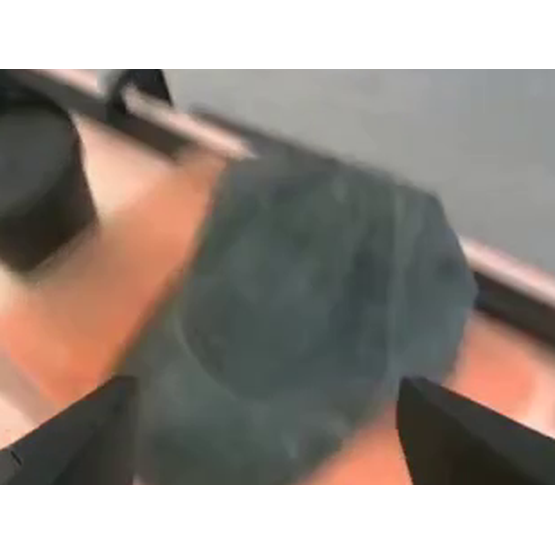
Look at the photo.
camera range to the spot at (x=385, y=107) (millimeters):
1619
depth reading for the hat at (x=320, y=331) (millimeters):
293
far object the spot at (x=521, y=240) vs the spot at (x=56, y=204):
spot at (x=521, y=240)
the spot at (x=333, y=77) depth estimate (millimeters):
1707
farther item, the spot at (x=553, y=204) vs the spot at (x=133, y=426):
spot at (x=553, y=204)
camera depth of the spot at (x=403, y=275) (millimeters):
288
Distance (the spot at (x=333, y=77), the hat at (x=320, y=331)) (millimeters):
1540
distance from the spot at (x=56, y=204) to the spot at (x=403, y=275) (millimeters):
221
